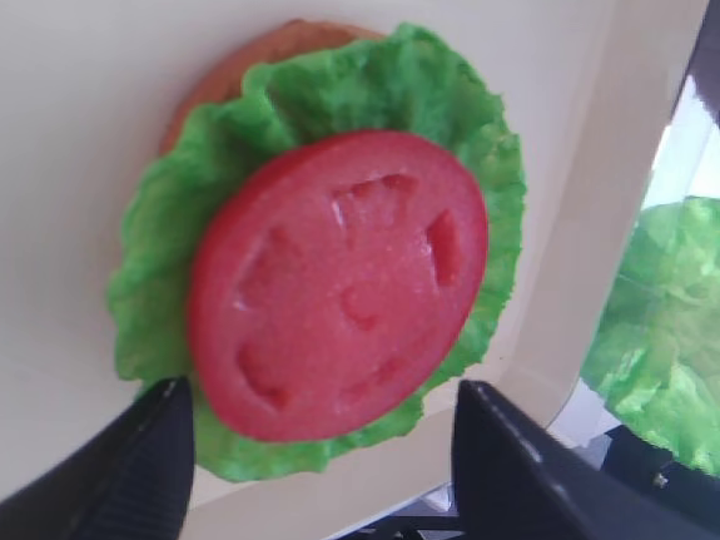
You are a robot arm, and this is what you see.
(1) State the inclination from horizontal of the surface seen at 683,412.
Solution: 83 deg
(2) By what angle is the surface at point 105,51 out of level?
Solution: 0 deg
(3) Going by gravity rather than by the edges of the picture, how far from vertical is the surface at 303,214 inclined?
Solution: 84 deg
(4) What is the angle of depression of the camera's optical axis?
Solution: 44 deg
